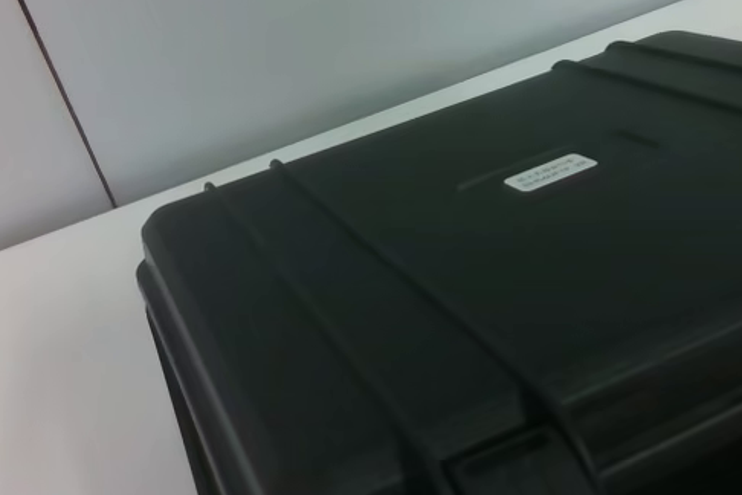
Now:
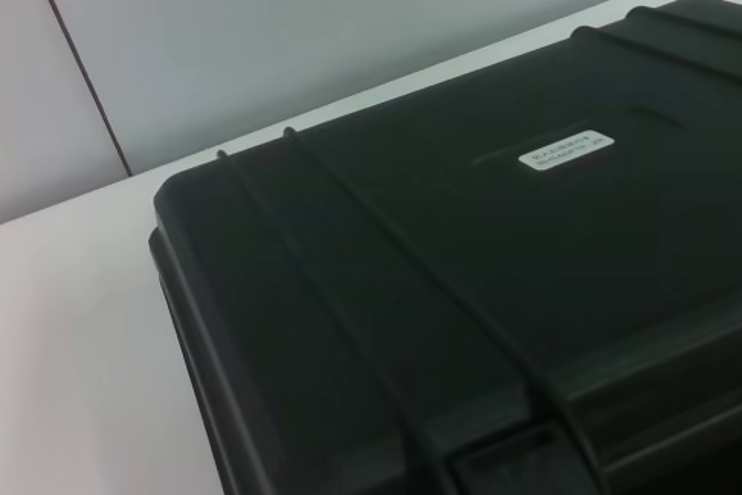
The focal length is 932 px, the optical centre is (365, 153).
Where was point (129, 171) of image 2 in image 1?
[114, 203]
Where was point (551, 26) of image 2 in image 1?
[531, 60]
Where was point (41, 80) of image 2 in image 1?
[28, 114]
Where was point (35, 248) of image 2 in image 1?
[21, 279]
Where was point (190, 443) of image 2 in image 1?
[169, 474]
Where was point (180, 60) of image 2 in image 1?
[165, 94]
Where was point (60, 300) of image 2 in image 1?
[44, 331]
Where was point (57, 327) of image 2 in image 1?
[40, 358]
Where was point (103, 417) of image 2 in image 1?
[84, 448]
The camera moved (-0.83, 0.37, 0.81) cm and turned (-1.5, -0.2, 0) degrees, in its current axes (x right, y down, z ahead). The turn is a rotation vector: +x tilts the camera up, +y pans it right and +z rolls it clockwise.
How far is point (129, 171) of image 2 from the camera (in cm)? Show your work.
Same point in image 1: (114, 203)
Lens distortion: small
Without the rotation = (114, 203) rotated by (1.5, 0.2, 0) degrees = (118, 179)
Parallax in x = 118 - 129 = -11 px
Pixels from centre = 118 - 365 = -247 px
Depth = (focal length · move right - pixels from centre · move ahead) / parallax = (932 · (-0.83) - (-247) · 0.81) / (-11) = (-773.56 - (-200.07)) / (-11) = -573.49 / (-11) = 52.1 cm
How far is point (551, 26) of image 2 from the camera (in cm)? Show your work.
Same point in image 1: (531, 60)
Lens distortion: small
Without the rotation = (531, 60) rotated by (1.5, 0.2, 0) degrees = (535, 35)
Parallax in x = 535 - 551 = -16 px
Pixels from centre = 535 - 365 = 170 px
Depth = (focal length · move right - pixels from centre · move ahead) / parallax = (932 · (-0.83) - 170 · 0.81) / (-16) = (-773.56 - 137.7) / (-16) = -911.26 / (-16) = 57.0 cm
